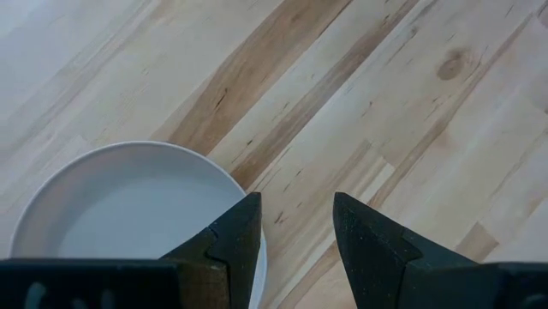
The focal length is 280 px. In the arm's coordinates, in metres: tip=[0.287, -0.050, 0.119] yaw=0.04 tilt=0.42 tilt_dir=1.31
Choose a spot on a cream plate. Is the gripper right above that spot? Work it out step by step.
Cream plate: pixel (128, 206)
Where the gripper would land: (269, 187)
Offset right in the image ≈ -0.116 m
Offset up in the image ≈ -0.015 m
Image right, in the arm's axes = (cos(yaw), sin(yaw)) = (cos(0.04), sin(0.04)) = (0.999, 0.040)
Image up, in the arm's axes = (-sin(yaw), cos(yaw)) = (-0.040, 0.999)
Move = offset right × image right + offset up × image up = -0.116 × (0.999, 0.040) + (-0.015) × (-0.040, 0.999) = (-0.115, -0.020) m
Goal = tip + move = (0.287, -0.050) + (-0.115, -0.020) = (0.172, -0.070) m
Distance to move = √((-0.115)² + (-0.020)²) = 0.117 m
Lined up (within 0.02 m)? 0.117 ≥ 0.02, so no
